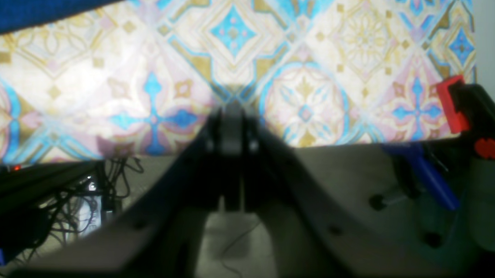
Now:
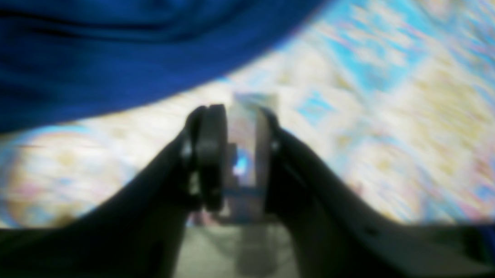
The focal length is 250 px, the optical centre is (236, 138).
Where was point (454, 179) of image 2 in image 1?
[374, 103]
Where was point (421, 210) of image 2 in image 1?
[343, 132]
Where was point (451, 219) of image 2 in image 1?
[370, 139]
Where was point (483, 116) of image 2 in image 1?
[402, 41]
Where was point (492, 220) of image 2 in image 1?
[410, 141]
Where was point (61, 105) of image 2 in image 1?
out of view
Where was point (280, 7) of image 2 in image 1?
out of view
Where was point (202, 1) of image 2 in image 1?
out of view
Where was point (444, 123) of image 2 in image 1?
[364, 48]
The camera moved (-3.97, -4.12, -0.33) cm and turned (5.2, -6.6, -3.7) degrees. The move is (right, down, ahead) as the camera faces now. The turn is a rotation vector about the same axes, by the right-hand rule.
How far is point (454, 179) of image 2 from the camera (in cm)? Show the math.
In image 1: (374, 103)
Lens distortion: small
With the camera's turn undone = (374, 103) rotated by (-5.2, 6.6, 3.7) degrees = (415, 135)
Shift in y = 135 - 179 = -44 px
Pixels from centre = 135 - 138 = -3 px
Depth = (focal length · move down - pixels from centre · move ahead) / shift = (250 · (-4.12) - (-3) · (-0.33)) / (-44) = (-1030 - 0.99) / (-44) = -1030.99 / (-44) = 23.4 cm
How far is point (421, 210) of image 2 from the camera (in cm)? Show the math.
In image 1: (343, 132)
Lens distortion: small
With the camera's turn undone = (343, 132) rotated by (-5.2, 6.6, 3.7) degrees = (379, 163)
Shift in y = 163 - 210 = -47 px
Pixels from centre = 163 - 138 = 25 px
Depth = (focal length · move down - pixels from centre · move ahead) / shift = (250 · (-4.12) - 25 · (-0.33)) / (-47) = (-1030 - (-8.25)) / (-47) = -1021.75 / (-47) = 21.7 cm
